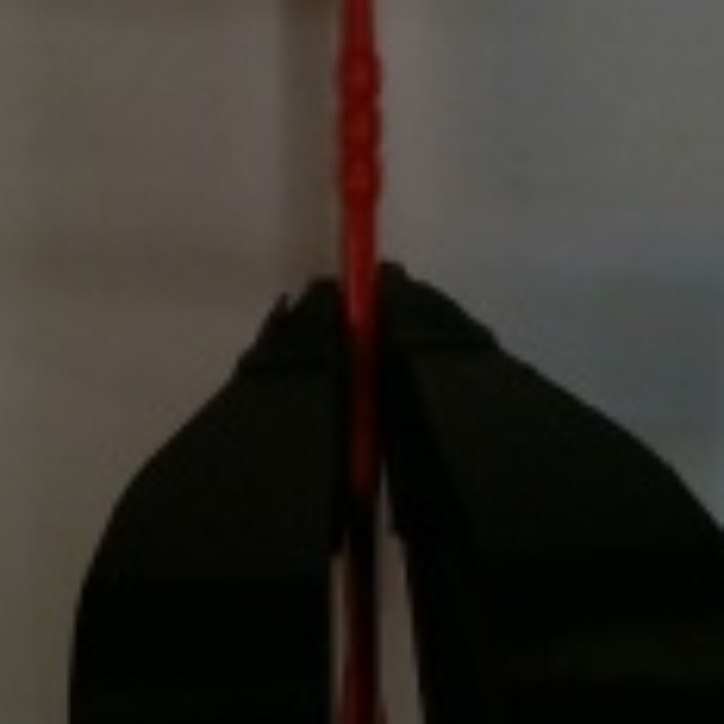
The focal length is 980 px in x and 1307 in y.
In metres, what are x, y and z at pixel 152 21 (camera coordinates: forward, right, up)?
(0.169, -0.037, 0.045)

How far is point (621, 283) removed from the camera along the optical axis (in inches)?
6.71

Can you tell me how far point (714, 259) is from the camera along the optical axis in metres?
0.168

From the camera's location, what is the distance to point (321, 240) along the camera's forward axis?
171mm

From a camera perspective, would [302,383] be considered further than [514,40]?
No

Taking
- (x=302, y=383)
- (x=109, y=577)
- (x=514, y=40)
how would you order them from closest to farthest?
(x=109, y=577) < (x=302, y=383) < (x=514, y=40)

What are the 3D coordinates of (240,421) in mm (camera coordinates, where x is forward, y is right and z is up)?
(98, -12, -4)

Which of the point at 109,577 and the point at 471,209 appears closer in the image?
the point at 109,577

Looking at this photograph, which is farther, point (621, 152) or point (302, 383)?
point (621, 152)

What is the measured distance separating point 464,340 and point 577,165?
2.57 inches

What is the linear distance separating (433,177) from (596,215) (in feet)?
0.092

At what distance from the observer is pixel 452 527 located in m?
0.087

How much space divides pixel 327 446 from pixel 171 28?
0.094 metres

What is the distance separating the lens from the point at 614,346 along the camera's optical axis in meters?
0.172

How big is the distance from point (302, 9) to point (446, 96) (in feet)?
0.090

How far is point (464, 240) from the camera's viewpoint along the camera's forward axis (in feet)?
0.561

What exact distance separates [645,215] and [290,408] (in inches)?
3.57

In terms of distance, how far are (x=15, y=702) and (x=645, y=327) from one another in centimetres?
13.3

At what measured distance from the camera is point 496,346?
0.112 metres

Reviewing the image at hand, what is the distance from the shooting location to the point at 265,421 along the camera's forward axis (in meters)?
0.098

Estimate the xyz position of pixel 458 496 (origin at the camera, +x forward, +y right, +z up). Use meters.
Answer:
(0.086, 0.008, -0.008)

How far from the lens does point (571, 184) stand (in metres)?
0.168

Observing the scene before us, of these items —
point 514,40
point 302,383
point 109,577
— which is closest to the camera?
point 109,577
